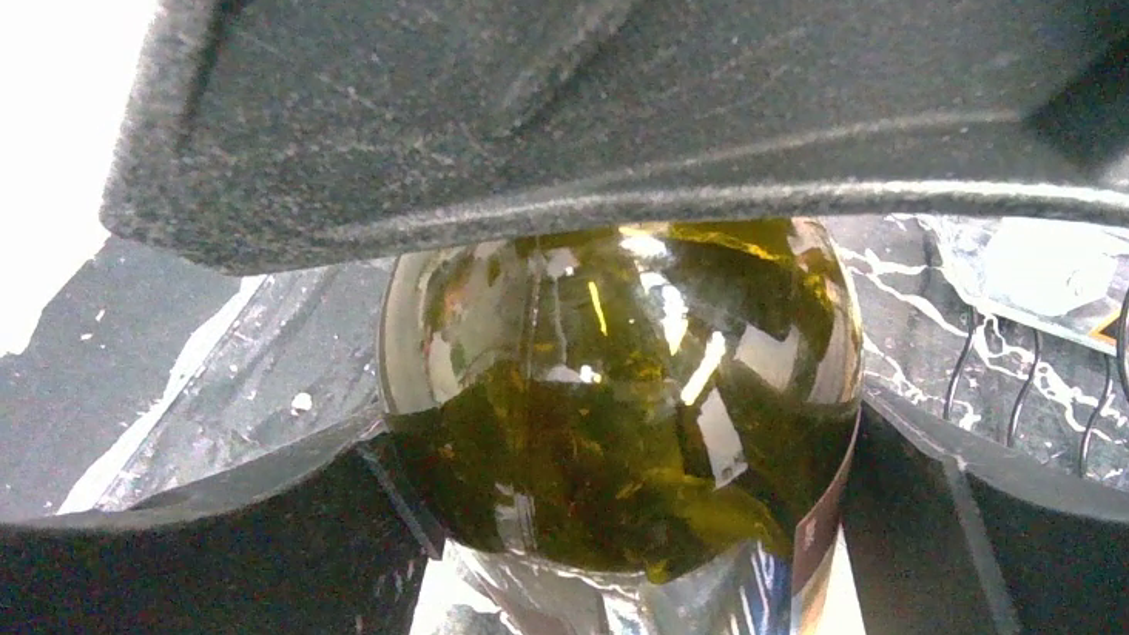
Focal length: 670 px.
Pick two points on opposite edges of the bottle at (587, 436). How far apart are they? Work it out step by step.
Real size ≈ 6.8 cm
Edges: (395, 436), (853, 436)
Size in pixels = 853 - 395 = 458 px
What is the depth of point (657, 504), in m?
0.086
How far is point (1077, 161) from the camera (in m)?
0.053
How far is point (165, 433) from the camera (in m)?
0.235
